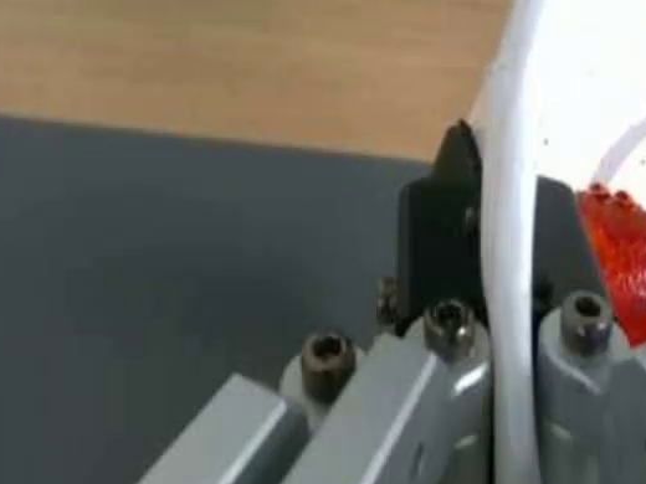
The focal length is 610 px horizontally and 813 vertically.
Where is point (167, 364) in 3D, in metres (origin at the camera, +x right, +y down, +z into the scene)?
(-0.092, 0.055, 0.391)

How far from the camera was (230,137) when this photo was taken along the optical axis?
460 millimetres

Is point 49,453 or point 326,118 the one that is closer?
point 49,453

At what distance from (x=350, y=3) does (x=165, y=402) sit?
303 millimetres

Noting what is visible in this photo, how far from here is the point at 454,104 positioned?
0.517 metres

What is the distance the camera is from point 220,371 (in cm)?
39.6

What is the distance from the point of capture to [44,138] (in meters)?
0.429

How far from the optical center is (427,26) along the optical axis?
549 mm

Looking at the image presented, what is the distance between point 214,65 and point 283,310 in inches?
6.42

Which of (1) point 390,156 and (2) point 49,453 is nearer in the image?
(2) point 49,453

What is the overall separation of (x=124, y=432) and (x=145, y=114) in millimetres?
171

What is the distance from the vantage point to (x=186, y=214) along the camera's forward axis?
43.0 cm

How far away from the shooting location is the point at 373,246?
0.447 m

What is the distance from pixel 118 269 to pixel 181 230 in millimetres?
43

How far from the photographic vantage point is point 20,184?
1.358ft

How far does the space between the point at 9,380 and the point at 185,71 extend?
0.651 feet

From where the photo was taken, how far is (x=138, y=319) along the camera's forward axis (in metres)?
0.398

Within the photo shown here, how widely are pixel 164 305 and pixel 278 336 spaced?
0.073 meters

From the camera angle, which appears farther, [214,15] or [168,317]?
[214,15]

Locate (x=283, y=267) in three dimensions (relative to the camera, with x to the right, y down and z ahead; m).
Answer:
(-0.025, 0.012, 0.429)

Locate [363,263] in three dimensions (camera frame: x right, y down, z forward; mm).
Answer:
(31, 11, 440)
